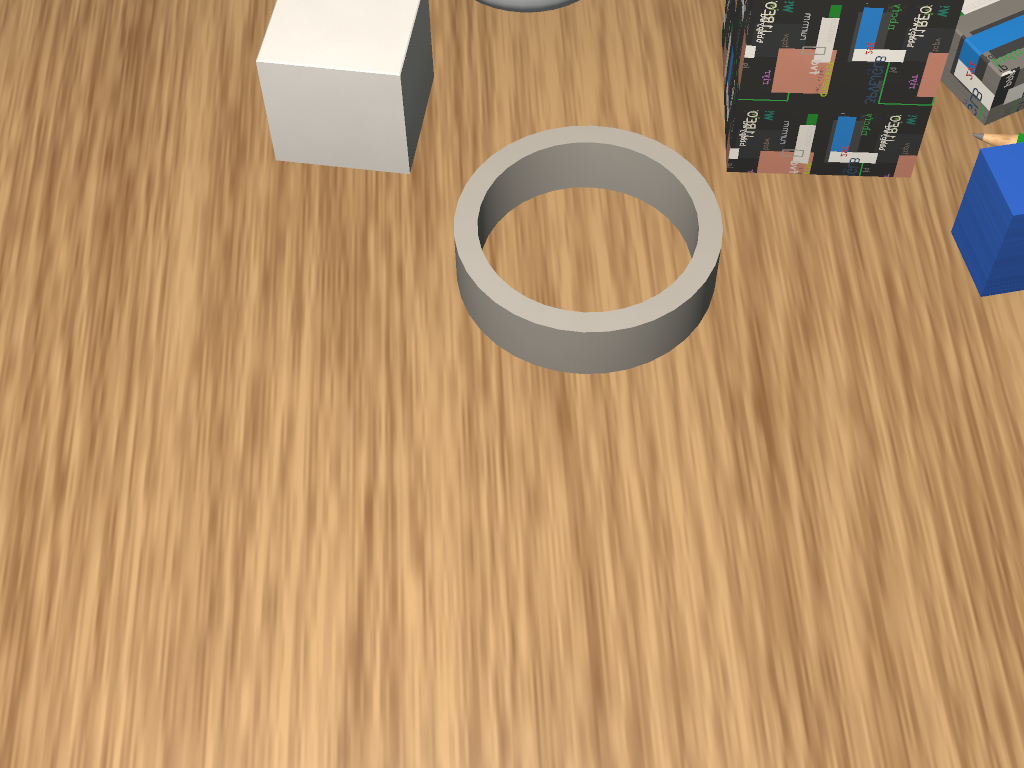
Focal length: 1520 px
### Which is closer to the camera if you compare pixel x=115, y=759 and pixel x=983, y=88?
pixel x=115, y=759

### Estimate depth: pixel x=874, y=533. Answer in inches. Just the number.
18.9

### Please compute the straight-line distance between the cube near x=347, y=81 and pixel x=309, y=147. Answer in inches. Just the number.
1.6

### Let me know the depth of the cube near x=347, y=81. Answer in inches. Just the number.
21.0

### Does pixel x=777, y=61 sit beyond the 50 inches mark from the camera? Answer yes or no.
no

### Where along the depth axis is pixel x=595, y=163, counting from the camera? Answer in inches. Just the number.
21.8

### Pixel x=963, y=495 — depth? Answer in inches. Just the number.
19.2

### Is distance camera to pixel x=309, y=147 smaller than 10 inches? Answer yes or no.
no

